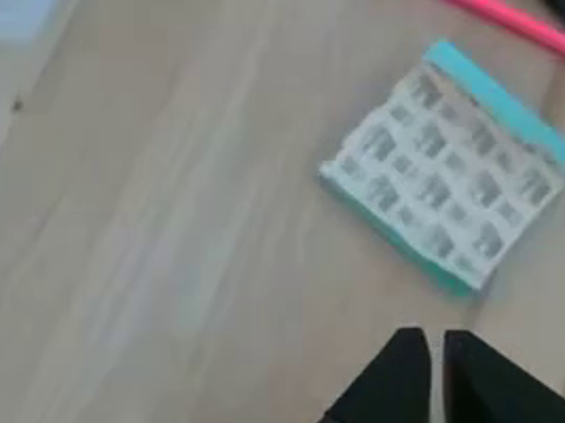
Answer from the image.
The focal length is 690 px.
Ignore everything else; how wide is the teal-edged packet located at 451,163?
7.4cm

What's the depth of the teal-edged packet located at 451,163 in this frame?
26.2cm

